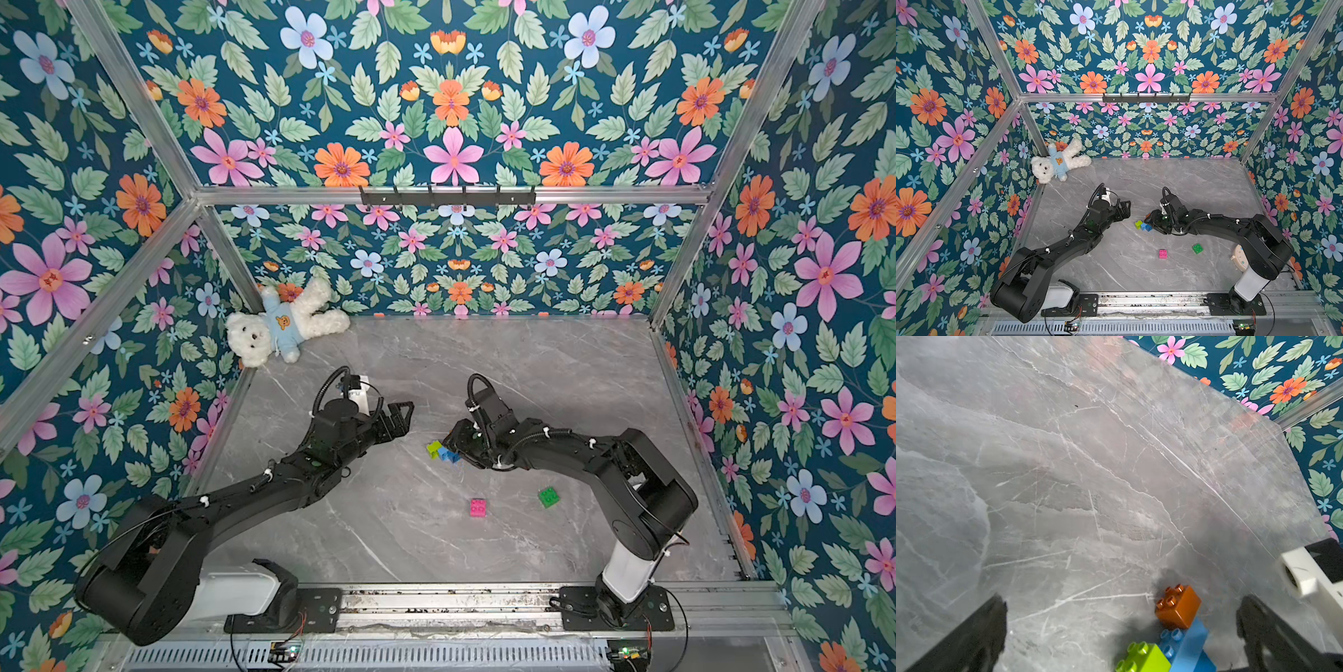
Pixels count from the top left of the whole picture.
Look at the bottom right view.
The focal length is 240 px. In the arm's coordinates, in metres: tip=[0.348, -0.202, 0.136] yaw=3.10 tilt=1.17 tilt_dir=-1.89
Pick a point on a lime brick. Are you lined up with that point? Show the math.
Lime brick: pixel (1141, 664)
Where the gripper would land if lowered vertically: (1038, 628)
Offset right in the image ≈ 0.073 m
Offset up in the image ≈ -0.021 m
Image right, in the arm's axes = (cos(yaw), sin(yaw)) = (cos(3.10), sin(3.10)) = (-0.999, 0.042)
Image up, in the arm's axes = (-sin(yaw), cos(yaw)) = (-0.042, -0.999)
Move = offset right · image right + offset up · image up = 0.073 · (-0.999, 0.042) + (-0.021) · (-0.042, -0.999) = (-0.072, 0.024) m
Target = tip + move = (0.348, -0.202) + (-0.072, 0.024) = (0.276, -0.178) m
Distance to move = √((-0.072)² + 0.024²) = 0.076 m
Lined up (within 0.02 m)? 0.076 ≥ 0.02, so no
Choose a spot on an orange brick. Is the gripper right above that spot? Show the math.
Orange brick: pixel (1178, 605)
Where the gripper would land if lowered vertically: (1038, 628)
Offset right in the image ≈ 0.111 m
Offset up in the image ≈ 0.019 m
Image right, in the arm's axes = (cos(yaw), sin(yaw)) = (cos(3.10), sin(3.10)) = (-0.999, 0.042)
Image up, in the arm's axes = (-sin(yaw), cos(yaw)) = (-0.042, -0.999)
Move = offset right · image right + offset up · image up = 0.111 · (-0.999, 0.042) + 0.019 · (-0.042, -0.999) = (-0.112, -0.014) m
Target = tip + move = (0.348, -0.202) + (-0.112, -0.014) = (0.236, -0.216) m
Distance to move = √((-0.112)² + (-0.014)²) = 0.113 m
Lined up (within 0.02 m)? 0.113 ≥ 0.02, so no
